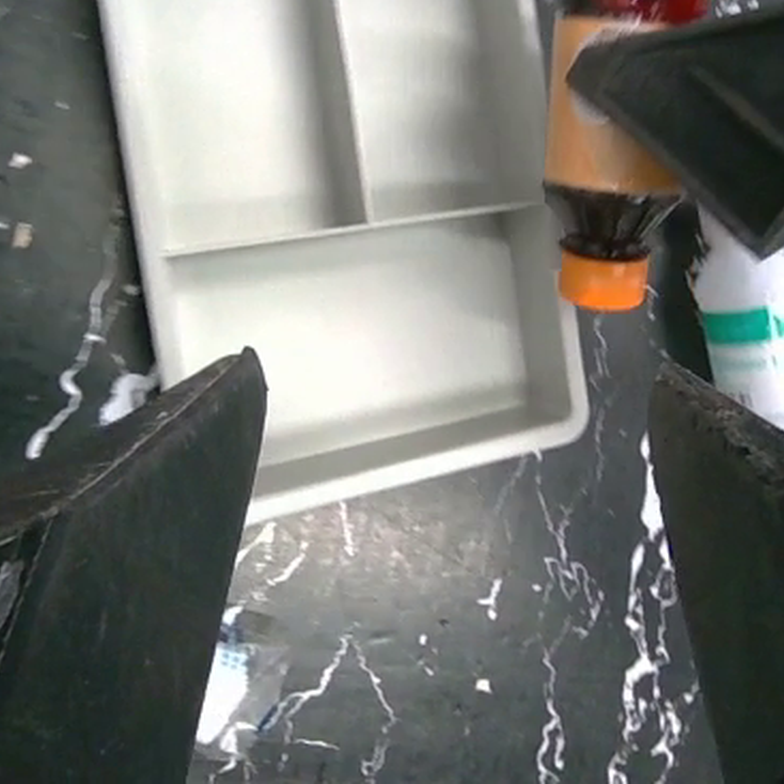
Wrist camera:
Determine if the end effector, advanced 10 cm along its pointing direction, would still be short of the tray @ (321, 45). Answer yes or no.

yes

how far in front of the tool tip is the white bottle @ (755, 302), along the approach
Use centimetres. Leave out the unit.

12.6

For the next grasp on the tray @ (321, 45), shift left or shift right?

left

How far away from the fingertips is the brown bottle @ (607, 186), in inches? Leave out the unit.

4.6

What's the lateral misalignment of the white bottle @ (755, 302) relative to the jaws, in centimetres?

right by 11.8

